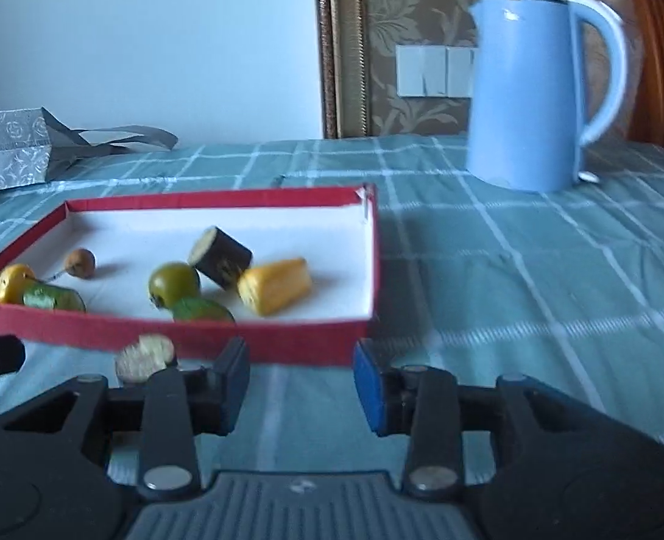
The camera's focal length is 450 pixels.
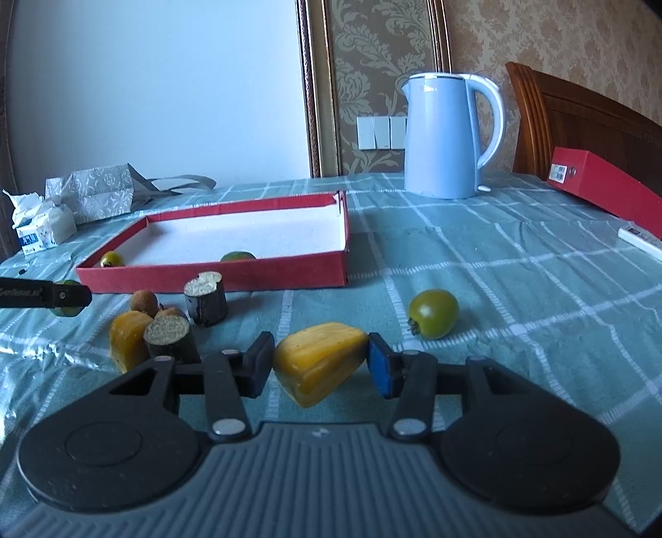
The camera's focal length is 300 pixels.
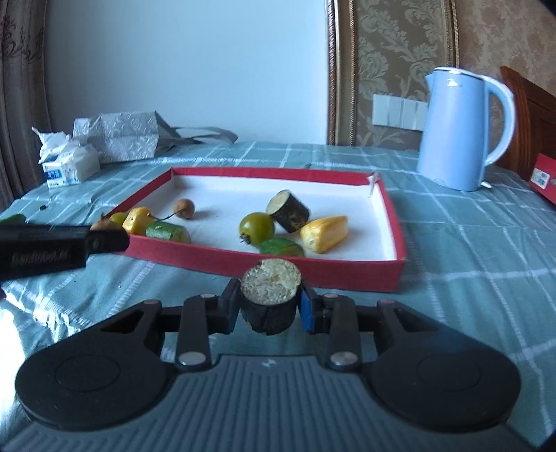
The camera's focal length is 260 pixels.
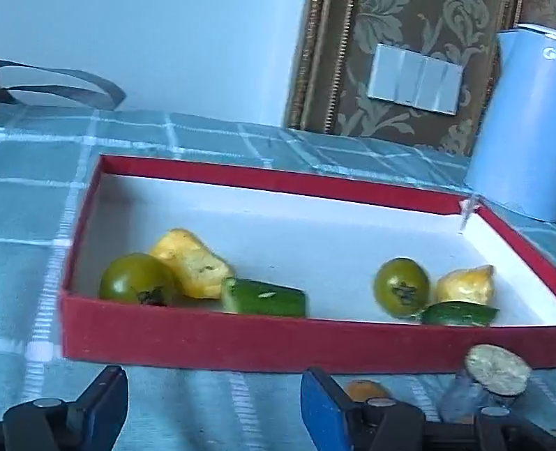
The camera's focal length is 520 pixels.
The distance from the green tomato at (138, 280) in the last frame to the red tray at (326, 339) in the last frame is 8.7 cm.
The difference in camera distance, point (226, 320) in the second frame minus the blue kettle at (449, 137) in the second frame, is -23.2 cm.
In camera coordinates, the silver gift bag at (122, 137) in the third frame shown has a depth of 55.2 cm.
